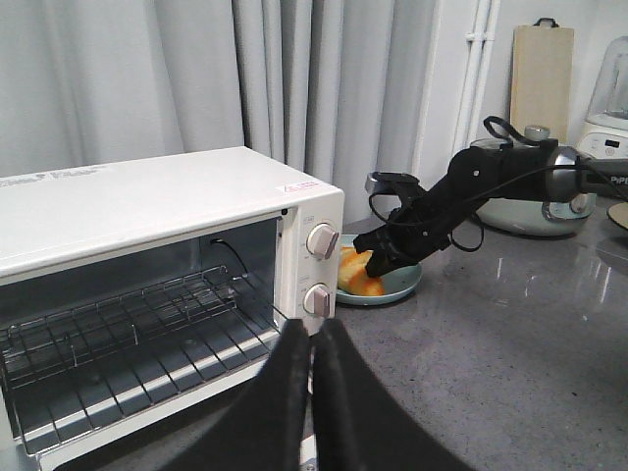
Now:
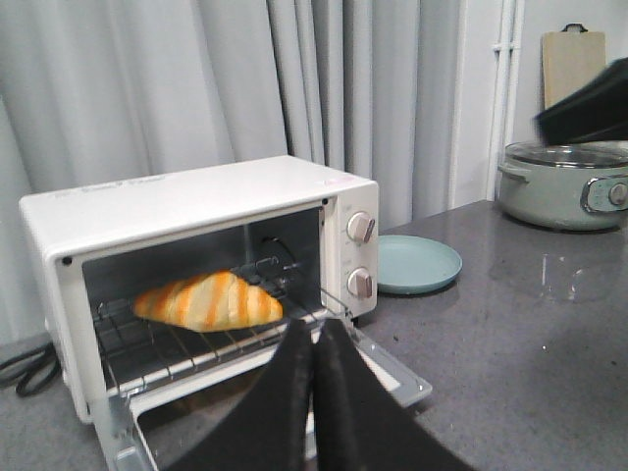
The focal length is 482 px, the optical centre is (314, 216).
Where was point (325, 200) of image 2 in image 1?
[284, 210]
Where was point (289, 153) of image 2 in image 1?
[246, 141]
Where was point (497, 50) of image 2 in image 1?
[470, 40]
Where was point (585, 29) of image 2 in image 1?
[556, 25]
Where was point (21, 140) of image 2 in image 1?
out of view
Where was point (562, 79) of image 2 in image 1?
[530, 74]
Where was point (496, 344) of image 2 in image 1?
[456, 369]
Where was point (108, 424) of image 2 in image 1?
out of view
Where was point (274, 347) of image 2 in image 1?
[217, 377]
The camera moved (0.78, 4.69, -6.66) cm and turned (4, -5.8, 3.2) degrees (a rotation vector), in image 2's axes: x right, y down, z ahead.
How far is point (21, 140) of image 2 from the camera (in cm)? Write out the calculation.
Match in image 1: out of view, so can't triangulate
Depth by eye ≈ 60.0 cm
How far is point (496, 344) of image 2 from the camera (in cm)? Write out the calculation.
Match in image 1: (456, 369)
Lens distortion: small
With the camera's turn undone = (456, 369) rotated by (-4, 5.8, -3.2) degrees = (525, 403)
Parallax in y = 403 − 344 = 59 px
Pixels from centre = 403 − 216 = 187 px
Depth = (focal length × move down − pixels from centre × move ahead) / parallax = (482 × 4.69 − 187 × (-6.66)) / 59 = (2260.58 − (-1245.42)) / 59 = 3506 / 59 = 59.4 cm
